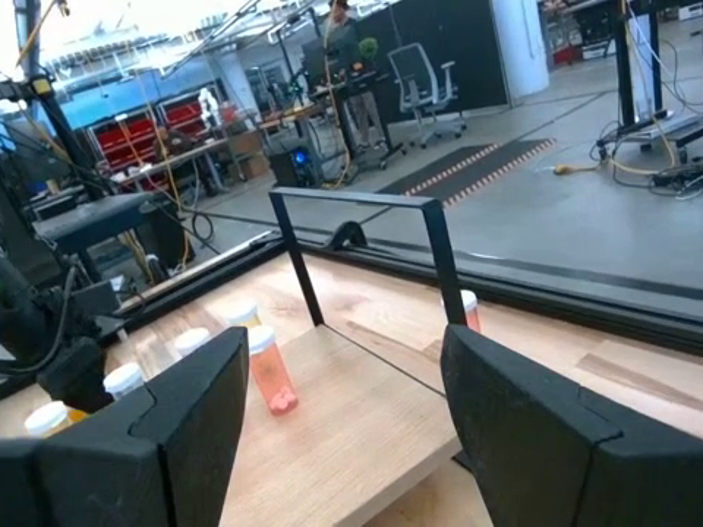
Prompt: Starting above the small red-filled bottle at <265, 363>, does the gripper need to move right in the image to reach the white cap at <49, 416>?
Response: no

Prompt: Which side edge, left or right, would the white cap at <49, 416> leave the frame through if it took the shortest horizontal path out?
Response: left

